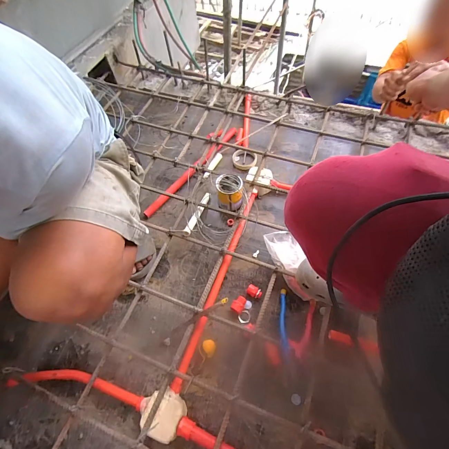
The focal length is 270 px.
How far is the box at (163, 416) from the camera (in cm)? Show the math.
Opposite edges: (167, 388), (167, 444)
Actual span: about 12.9 cm
Apparent span = 444 - 388 = 56 px
Distance = focal length * actual span / apparent span = 270 * 12.9 / 56 = 62.2 cm
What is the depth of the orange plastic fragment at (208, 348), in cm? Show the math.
Opposite edges: (209, 338), (209, 357)
Actual span: about 3.5 cm
Apparent span = 357 - 338 = 19 px
Distance = focal length * actual span / apparent span = 270 * 3.5 / 19 = 49.7 cm
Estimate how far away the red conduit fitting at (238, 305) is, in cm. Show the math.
Opposite edges: (244, 297), (233, 311)
Actual span: about 5.0 cm
Apparent span = sqrt((244 - 233)^2 + (311 - 297)^2) = 18 px
Distance = focal length * actual span / apparent span = 270 * 5.0 / 18 = 75.0 cm
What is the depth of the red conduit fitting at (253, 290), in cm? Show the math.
Opposite edges: (247, 288), (261, 295)
Actual span: about 4.6 cm
Apparent span = sqrt((261 - 247)^2 + (295 - 288)^2) = 16 px
Distance = focal length * actual span / apparent span = 270 * 4.6 / 16 = 77.6 cm
